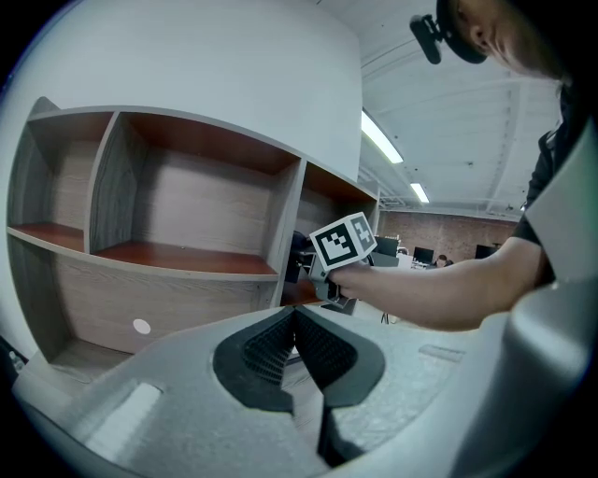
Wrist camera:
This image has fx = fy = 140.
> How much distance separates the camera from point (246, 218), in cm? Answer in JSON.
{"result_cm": 31.5}
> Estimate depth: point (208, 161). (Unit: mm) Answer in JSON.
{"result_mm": 256}
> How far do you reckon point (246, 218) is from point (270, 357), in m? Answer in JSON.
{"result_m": 0.286}
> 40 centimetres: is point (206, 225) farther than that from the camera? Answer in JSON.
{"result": false}
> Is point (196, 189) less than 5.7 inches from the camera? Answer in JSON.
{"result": false}
